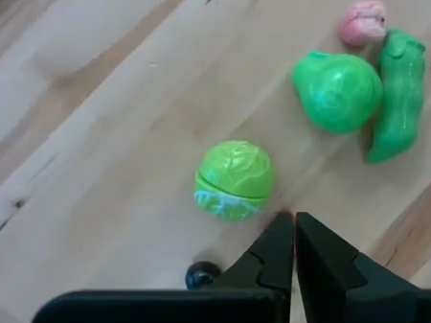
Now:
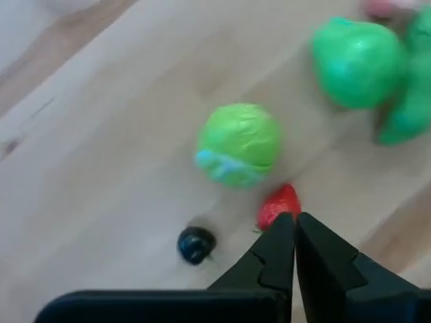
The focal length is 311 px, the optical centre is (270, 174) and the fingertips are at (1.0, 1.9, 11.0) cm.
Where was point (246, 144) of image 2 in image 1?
[241, 179]
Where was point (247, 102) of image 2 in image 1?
[237, 139]
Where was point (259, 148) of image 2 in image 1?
[253, 182]
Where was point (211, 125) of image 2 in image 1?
[205, 164]
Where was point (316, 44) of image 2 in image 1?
[296, 78]
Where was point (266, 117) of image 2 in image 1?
[257, 151]
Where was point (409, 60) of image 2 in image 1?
[385, 83]
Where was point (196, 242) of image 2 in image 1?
[204, 277]
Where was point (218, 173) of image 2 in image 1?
[217, 210]
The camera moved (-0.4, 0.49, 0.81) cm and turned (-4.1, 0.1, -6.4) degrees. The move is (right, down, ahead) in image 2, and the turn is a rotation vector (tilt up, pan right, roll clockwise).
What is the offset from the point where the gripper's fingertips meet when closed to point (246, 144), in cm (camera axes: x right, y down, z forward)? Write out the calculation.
Match in image 1: (241, 179)
Lens distortion: small
With the camera's turn undone = (241, 179) rotated by (4.1, -0.1, 6.4) degrees = (241, 153)
Disparity in y = 153 - 144 = 9 px, too small to triangulate
Estimated depth: about 17.5 cm
Right of the camera = (x - centre x) * depth / focal length = (246 - 270) * 17.5 / 311 = -1.4 cm
Down from the camera = (y - centre y) * depth / focal length = (144 - 174) * 17.5 / 311 = -1.7 cm
Offset = (right, down, depth) - fingertips = (-1.4, -1.7, 17.5) - (1.0, 1.9, 11.0) = (-2.4, -3.6, 6.5) cm
Between the fingers? no
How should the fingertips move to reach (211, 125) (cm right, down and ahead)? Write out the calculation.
Match in image 1: (205, 164)
Lens distortion: small
With the camera's turn undone = (205, 164) rotated by (4.1, -0.1, 6.4) degrees = (207, 134)
Disparity in y = 134 - 125 = 9 px, too small to triangulate
Estimated depth: about 18.3 cm
Right of the camera = (x - centre x) * depth / focal length = (211 - 270) * 18.3 / 311 = -3.5 cm
Down from the camera = (y - centre y) * depth / focal length = (125 - 174) * 18.3 / 311 = -2.9 cm
Offset = (right, down, depth) - fingertips = (-3.5, -2.9, 18.3) - (1.0, 1.9, 11.0) = (-4.5, -4.8, 7.3) cm
Between the fingers? no
